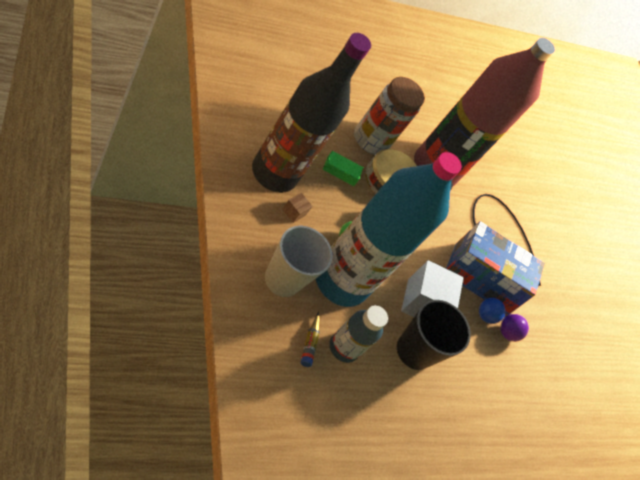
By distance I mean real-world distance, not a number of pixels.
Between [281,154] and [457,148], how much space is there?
0.300 metres

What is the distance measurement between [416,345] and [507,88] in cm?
39.4

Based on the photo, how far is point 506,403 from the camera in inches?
52.68

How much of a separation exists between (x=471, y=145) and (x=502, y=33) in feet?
1.546

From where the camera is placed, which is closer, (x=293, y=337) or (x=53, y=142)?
(x=53, y=142)

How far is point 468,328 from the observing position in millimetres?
1267

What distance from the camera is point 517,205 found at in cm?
155.7

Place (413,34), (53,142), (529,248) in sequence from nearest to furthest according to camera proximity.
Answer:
(53,142) < (529,248) < (413,34)

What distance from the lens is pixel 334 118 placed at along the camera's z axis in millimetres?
1218

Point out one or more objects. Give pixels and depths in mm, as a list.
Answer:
- ball [514, 327]: 1367 mm
- bottle [388, 230]: 1149 mm

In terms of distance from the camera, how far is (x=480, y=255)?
4.467 feet

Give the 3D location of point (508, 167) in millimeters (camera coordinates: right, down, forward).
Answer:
(331, -127, 1595)

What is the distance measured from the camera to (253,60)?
4.837 feet

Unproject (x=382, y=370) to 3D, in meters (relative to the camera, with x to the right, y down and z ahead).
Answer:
(0.088, 0.184, 1.279)

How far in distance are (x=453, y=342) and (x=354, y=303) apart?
151mm

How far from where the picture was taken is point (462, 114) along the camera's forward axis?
138.6cm

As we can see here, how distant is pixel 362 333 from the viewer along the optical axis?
1199 mm
